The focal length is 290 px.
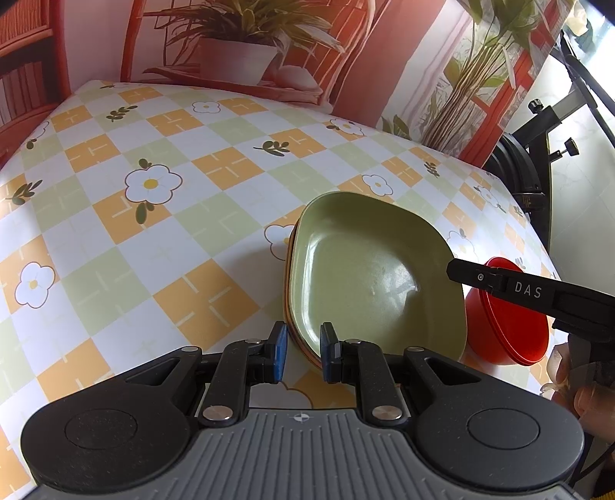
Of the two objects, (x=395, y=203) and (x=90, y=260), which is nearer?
(x=90, y=260)

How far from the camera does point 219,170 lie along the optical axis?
0.28 m

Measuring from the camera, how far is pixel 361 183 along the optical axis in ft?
1.11

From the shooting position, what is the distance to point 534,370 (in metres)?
0.26

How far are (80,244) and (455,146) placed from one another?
32.34 inches

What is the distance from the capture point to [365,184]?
0.34m

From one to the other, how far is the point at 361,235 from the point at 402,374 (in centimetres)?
15.2

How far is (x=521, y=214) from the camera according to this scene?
500 millimetres

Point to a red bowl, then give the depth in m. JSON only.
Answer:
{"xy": [511, 331], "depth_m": 0.259}

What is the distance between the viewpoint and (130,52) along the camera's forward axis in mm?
330

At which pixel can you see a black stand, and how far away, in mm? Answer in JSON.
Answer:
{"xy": [538, 154], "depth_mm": 606}

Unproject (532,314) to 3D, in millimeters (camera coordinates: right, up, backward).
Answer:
(264, -62, -246)

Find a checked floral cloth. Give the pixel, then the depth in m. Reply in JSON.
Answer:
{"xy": [161, 215], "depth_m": 0.225}

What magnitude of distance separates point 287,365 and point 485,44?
0.73m

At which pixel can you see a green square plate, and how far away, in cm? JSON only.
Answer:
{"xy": [369, 277], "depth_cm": 21.4}

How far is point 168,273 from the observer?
0.20 m

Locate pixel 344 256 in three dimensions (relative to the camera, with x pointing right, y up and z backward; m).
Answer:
(0.032, 0.003, -0.215)

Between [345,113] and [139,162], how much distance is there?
462 millimetres

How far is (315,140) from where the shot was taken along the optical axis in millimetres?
367

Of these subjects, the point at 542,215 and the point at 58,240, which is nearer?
the point at 58,240

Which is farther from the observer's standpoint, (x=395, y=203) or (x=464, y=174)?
(x=464, y=174)
